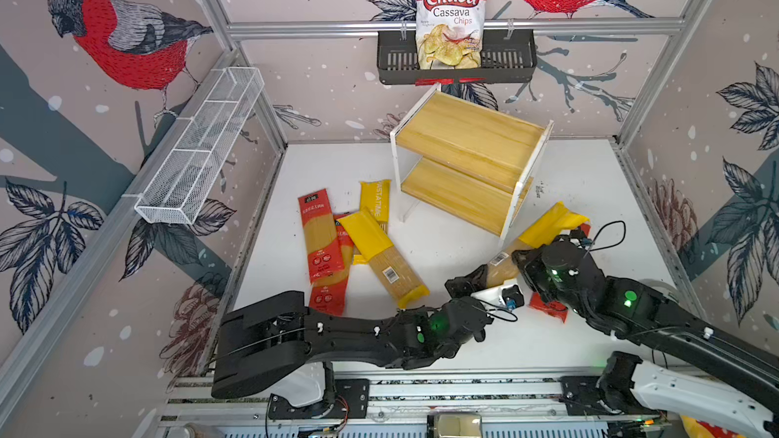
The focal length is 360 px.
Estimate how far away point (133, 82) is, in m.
0.69
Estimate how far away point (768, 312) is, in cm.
73.1
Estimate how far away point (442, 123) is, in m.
0.81
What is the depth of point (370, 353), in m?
0.51
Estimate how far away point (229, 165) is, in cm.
100.1
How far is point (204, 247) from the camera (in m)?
0.88
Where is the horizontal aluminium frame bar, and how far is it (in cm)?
(486, 24), 89.1 cm
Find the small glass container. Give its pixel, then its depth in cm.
(444, 427), 67.8 cm
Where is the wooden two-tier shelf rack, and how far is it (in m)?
(471, 162), 0.737 m
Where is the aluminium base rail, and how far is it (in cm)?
(518, 414), 73.2 cm
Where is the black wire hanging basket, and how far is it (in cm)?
(503, 59), 108.5 cm
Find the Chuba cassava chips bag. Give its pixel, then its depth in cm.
(451, 1), 85.2 cm
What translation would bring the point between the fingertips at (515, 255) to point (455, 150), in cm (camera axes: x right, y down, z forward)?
-12.8, -22.3, -0.2
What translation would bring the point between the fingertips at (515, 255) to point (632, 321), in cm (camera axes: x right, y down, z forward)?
10.4, 3.2, -25.9
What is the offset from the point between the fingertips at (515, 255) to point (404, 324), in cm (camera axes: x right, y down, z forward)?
-22.2, 7.2, -17.6
